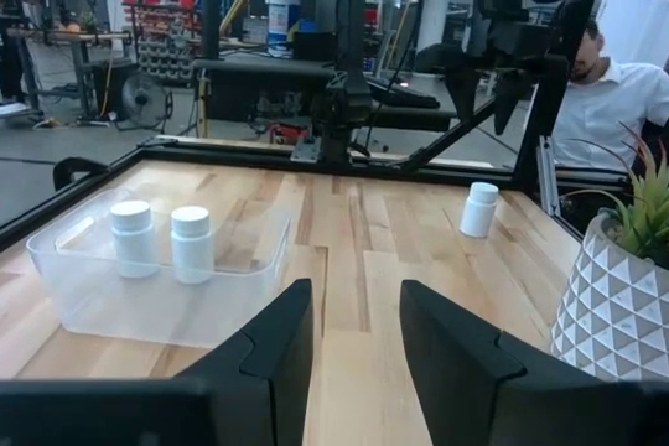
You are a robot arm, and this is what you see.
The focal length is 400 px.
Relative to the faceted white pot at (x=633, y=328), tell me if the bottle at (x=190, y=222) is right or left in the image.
Left.
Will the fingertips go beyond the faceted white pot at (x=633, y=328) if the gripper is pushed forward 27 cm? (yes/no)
Yes.
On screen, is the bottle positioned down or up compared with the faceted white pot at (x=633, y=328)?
Up.
